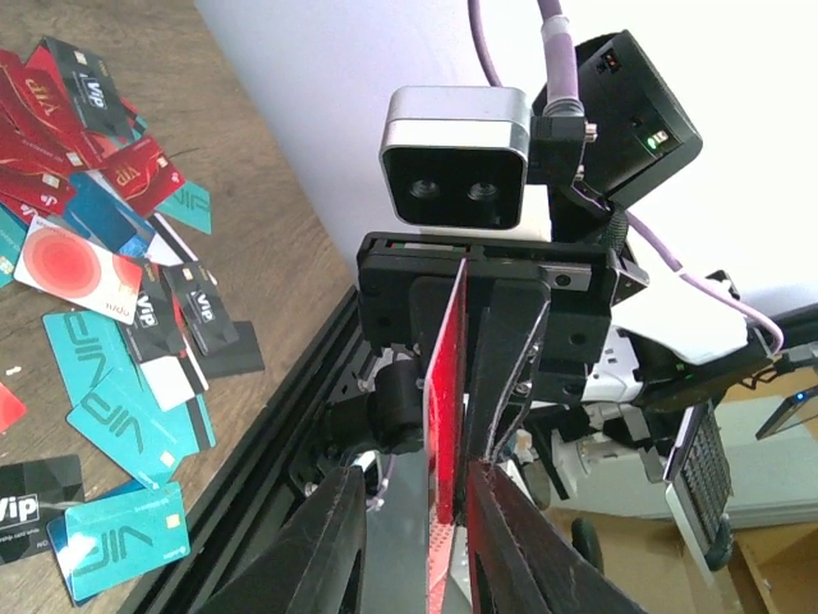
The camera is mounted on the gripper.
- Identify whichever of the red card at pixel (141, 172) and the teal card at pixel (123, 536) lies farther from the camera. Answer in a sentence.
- When the red card at pixel (141, 172) and the teal card at pixel (123, 536) are compared by camera distance, the farther is the red card.
